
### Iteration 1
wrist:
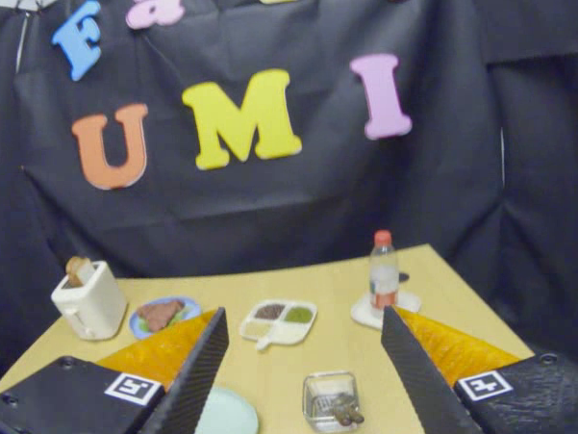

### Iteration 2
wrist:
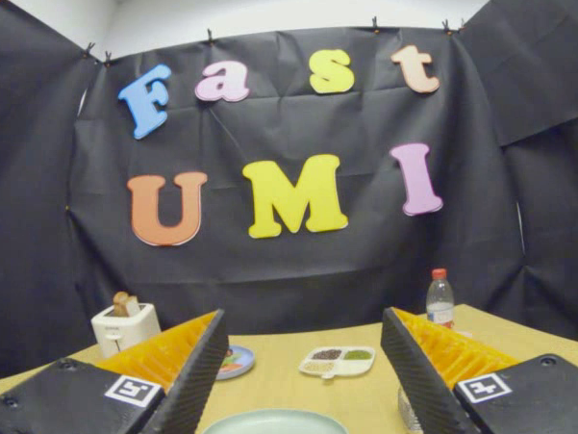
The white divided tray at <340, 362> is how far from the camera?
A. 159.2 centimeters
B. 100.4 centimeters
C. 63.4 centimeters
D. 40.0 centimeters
C
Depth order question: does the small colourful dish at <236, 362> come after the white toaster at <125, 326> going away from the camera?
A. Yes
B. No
A
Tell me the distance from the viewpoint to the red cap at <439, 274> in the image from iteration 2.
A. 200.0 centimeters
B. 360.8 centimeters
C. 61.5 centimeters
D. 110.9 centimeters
C
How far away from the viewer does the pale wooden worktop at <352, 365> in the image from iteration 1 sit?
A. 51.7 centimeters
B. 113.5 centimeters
A
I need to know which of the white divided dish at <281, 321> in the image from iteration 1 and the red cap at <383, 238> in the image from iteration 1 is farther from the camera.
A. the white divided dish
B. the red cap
A
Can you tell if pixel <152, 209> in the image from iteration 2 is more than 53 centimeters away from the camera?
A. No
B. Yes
B
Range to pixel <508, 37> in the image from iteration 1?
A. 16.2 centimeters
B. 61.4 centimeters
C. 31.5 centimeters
B
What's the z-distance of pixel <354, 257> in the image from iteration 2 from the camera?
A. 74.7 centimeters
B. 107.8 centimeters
B
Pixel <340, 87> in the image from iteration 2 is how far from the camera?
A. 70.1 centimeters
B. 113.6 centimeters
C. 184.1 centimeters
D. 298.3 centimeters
B
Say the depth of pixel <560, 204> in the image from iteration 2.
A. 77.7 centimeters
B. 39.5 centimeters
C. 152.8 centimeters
A
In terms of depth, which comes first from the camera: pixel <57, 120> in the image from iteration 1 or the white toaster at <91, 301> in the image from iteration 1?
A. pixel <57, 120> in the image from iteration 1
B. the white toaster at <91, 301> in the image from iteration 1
B
